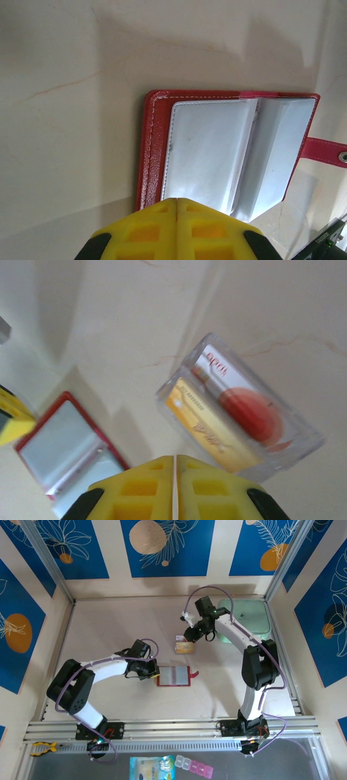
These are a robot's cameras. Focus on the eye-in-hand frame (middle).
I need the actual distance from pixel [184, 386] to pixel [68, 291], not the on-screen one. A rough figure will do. around 20 cm
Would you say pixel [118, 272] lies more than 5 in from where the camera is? yes
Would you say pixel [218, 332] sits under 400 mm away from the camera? yes
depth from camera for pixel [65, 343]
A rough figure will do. around 25 cm
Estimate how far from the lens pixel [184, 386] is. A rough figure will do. around 17 cm
